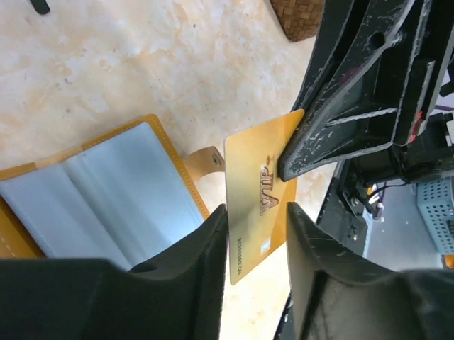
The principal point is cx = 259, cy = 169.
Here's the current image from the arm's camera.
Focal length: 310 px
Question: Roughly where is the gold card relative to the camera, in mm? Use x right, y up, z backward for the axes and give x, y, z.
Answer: (0, -12, -151)

